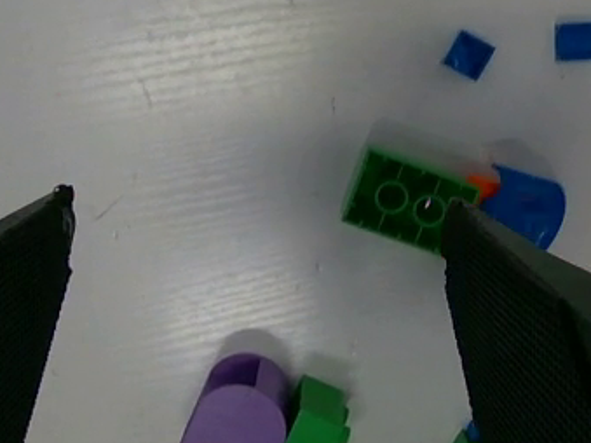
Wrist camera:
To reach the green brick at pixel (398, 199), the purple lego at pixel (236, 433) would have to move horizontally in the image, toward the right.
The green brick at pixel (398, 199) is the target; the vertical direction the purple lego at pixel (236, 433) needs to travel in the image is up.
